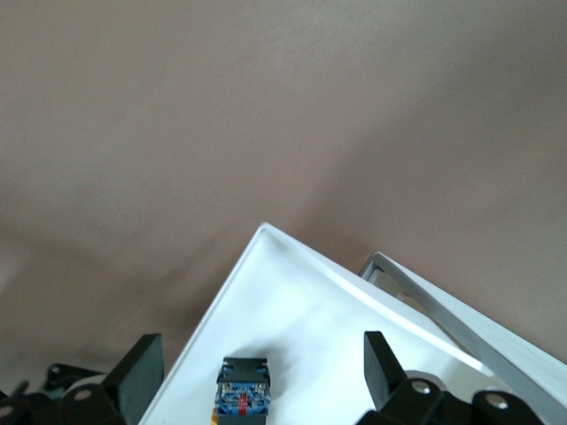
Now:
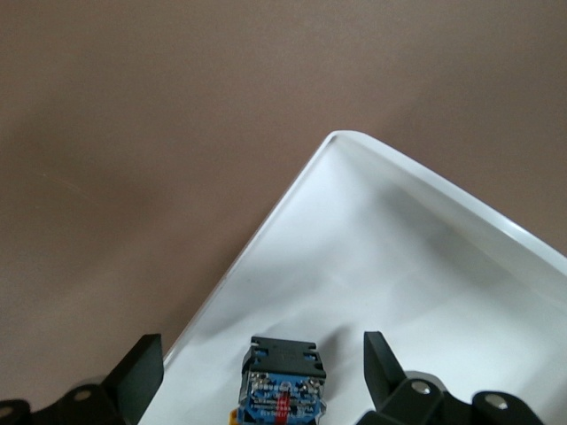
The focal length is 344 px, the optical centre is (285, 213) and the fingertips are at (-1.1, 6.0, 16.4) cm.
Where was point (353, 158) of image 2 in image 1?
[277, 241]
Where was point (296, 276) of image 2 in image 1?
[249, 316]
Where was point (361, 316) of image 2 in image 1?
[294, 341]
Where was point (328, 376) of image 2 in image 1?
[274, 381]
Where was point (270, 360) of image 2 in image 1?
[233, 374]
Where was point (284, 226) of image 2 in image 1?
[238, 287]
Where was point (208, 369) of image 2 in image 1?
[196, 381]
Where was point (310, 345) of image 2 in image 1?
[263, 360]
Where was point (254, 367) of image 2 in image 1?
[223, 379]
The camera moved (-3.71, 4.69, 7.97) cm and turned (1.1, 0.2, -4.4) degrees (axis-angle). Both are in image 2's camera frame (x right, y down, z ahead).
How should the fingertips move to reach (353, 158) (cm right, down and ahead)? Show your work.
Same point in image 1: (277, 241)
Lens distortion: small
Corrected for the turn = (277, 241) rotated by (-1.1, -0.2, 4.4) degrees = (273, 247)
Shift in y = 247 - 158 = 89 px
Pixels from centre = 247 - 213 = 34 px
Depth = (focal length · move down - pixels from centre · move ahead) / shift = (344 · 4.69 - 34 · 7.97) / 89 = (1613.36 - 270.98) / 89 = 1342.38 / 89 = 15.1 cm
Right of the camera = (x - centre x) · depth / focal length = (353 - 285) · 15.1 / 344 = 3.0 cm
Down from the camera = (y - centre y) · depth / focal length = (158 - 213) · 15.1 / 344 = -2.4 cm
Offset = (right, down, depth) - fingertips = (3.0, -2.4, 15.1) - (-1.1, 6.0, 16.4) = (4.1, -8.4, -1.3) cm
Between the fingers? no
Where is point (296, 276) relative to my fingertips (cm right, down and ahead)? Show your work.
Same point in image 1: (249, 316)
Lens distortion: small
Corrected for the turn = (249, 316) rotated by (-1.1, -0.2, 4.4) degrees = (239, 320)
Shift in x = 239 - 296 = -57 px
Pixels from centre = 239 - 285 = -46 px
Depth = (focal length · move right - pixels from centre · move ahead) / shift = (344 · (-3.71) - (-46) · 7.97) / (-57) = (-1276.24 - (-366.62)) / (-57) = -909.62 / (-57) = 16.0 cm
Right of the camera = (x - centre x) · depth / focal length = (296 - 285) · 16.0 / 344 = 0.5 cm
Down from the camera = (y - centre y) · depth / focal length = (276 - 213) · 16.0 / 344 = 2.9 cm
Offset = (right, down, depth) - fingertips = (0.5, 2.9, 16.0) - (-1.1, 6.0, 16.4) = (1.6, -3.1, -0.4) cm
Between the fingers? no
